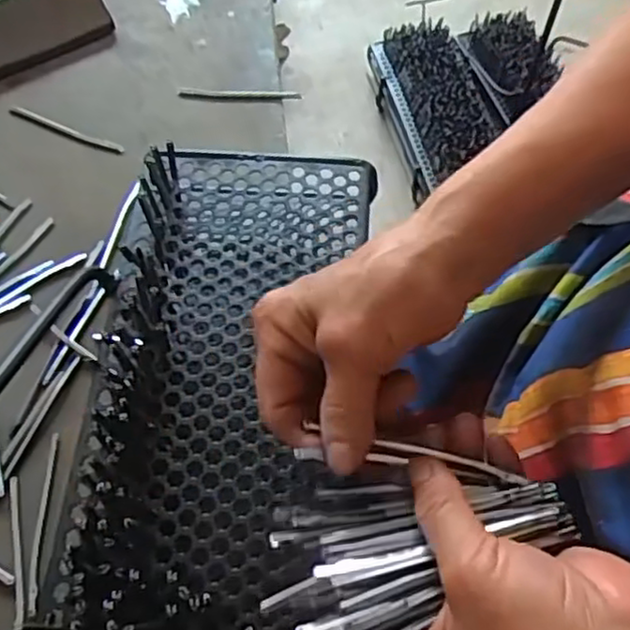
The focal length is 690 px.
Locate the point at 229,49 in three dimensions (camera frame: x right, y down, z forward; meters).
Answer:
(-0.076, -0.236, 0.608)

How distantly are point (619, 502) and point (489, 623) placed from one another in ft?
0.26

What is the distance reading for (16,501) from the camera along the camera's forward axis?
17.07 inches

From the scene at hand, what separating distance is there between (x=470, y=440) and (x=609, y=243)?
0.577 feet

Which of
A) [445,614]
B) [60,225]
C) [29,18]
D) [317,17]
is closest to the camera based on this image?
[445,614]

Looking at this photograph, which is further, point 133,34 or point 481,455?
point 133,34

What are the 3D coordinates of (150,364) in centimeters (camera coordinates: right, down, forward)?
(-8.9, 2.7, 37.9)

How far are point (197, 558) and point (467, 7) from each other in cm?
130.6

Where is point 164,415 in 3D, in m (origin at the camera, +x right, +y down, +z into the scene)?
(-0.079, 0.053, 0.365)

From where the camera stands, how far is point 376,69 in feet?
4.07

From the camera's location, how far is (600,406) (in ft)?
0.98

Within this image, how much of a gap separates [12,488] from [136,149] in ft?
0.88

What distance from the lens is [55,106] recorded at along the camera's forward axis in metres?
0.57

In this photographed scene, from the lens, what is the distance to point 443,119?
3.565 feet

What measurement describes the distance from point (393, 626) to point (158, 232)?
0.26m

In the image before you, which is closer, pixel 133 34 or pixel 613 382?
pixel 613 382

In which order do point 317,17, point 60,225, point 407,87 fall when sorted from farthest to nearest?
1. point 317,17
2. point 407,87
3. point 60,225

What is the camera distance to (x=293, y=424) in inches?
12.06

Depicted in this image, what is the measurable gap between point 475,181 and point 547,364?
0.424 feet

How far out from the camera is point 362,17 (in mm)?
1333

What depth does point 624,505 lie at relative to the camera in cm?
27.8

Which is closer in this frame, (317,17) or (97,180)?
(97,180)

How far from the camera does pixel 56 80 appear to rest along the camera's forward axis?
0.58m
